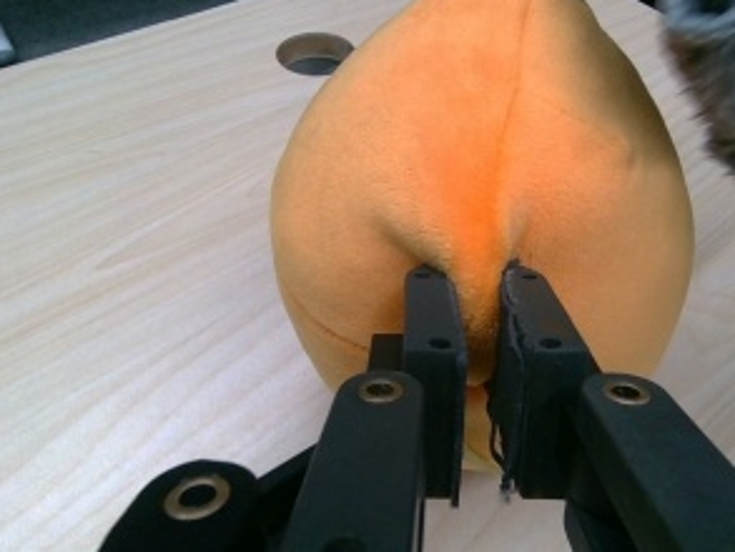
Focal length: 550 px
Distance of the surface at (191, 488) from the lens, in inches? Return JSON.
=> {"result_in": 2.5}
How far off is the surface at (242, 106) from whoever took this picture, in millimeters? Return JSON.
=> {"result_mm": 312}
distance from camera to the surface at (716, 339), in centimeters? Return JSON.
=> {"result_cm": 22.1}
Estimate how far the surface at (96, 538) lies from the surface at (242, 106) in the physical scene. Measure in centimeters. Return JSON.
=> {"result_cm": 22.2}
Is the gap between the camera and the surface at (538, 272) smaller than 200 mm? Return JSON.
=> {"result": true}
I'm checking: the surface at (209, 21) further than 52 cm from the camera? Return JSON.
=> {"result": false}
